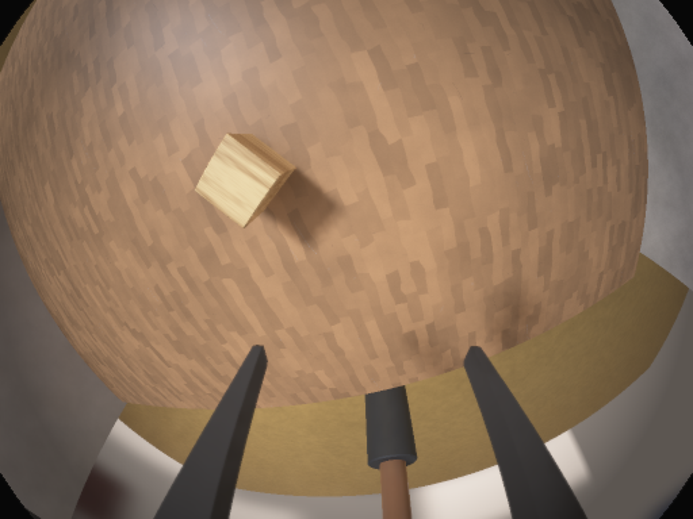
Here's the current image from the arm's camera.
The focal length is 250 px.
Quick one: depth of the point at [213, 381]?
26.7 centimetres

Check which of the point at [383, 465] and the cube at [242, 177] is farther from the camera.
the point at [383, 465]

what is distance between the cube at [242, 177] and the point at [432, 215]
12.6 centimetres

